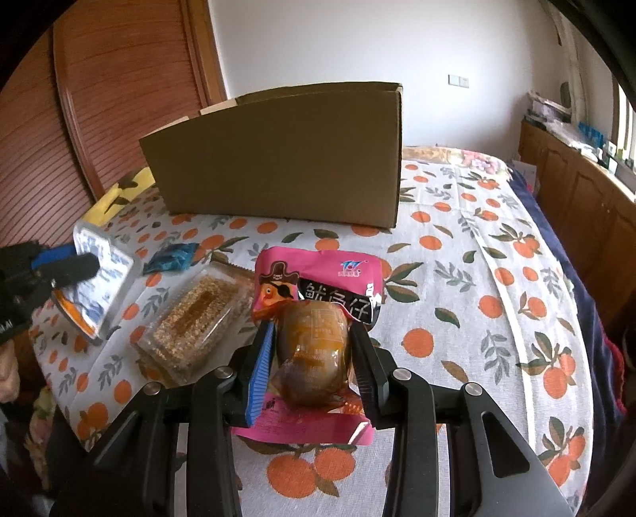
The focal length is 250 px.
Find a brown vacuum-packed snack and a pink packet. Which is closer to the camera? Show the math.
Brown vacuum-packed snack: pixel (314, 358), depth ~ 9.3 cm
Pink packet: pixel (322, 271), depth ~ 13.4 cm
Depths: 9.3 < 13.4
Answer: brown vacuum-packed snack
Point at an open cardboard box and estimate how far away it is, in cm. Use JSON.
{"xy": [278, 159], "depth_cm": 20.0}
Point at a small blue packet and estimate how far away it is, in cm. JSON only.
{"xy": [171, 257], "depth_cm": 21.1}
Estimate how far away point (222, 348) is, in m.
0.149
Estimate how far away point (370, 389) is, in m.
0.074
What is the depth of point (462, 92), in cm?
124.1
